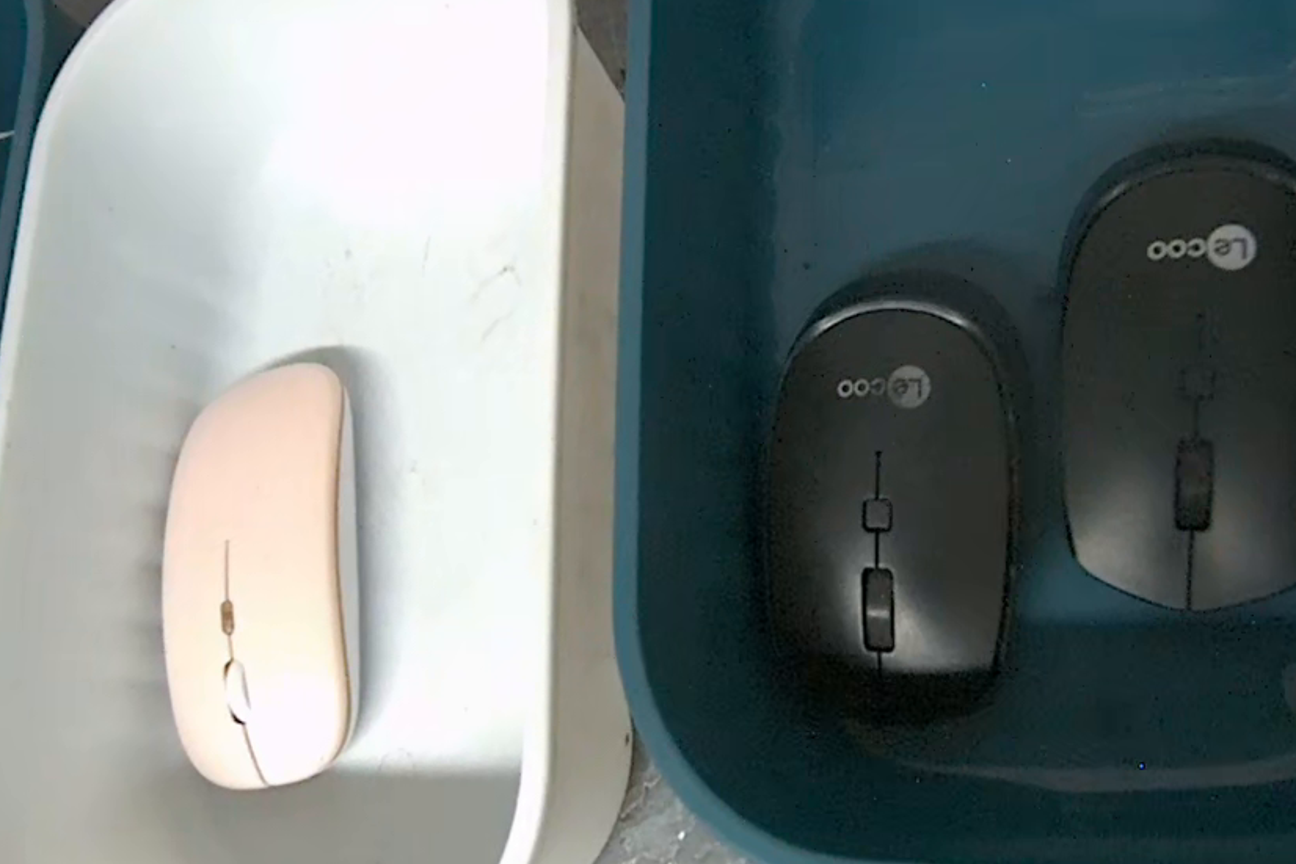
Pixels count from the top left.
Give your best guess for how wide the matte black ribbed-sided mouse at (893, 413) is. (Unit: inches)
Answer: Probably around 2 inches.
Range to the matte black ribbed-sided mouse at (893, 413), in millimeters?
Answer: Roughly 228 millimeters from the viewpoint.
